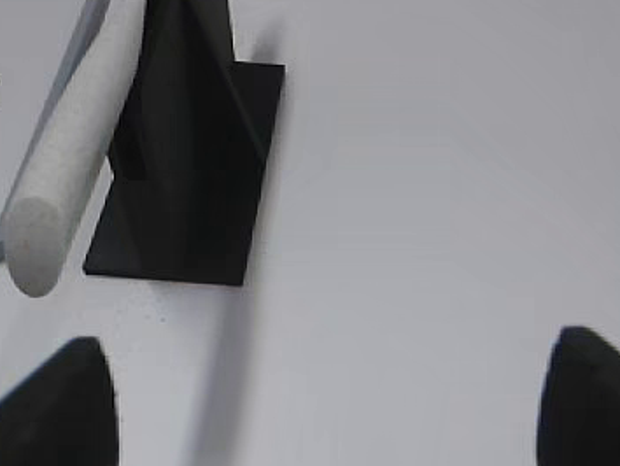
distance camera to the spot at pixel x=186, y=51: 385 mm.
distance camera to the spot at pixel x=181, y=293: 411 mm.
distance camera to the spot at pixel x=30, y=447: 91 mm.
distance camera to the spot at pixel x=599, y=167: 454 mm.
distance camera to the spot at pixel x=44, y=349: 394 mm.
distance camera to the spot at pixel x=44, y=107: 482 mm.
camera range to the spot at pixel x=209, y=324: 400 mm.
estimated 3D distance, the spot at pixel x=44, y=349 to the spot at pixel x=181, y=293: 65 mm.
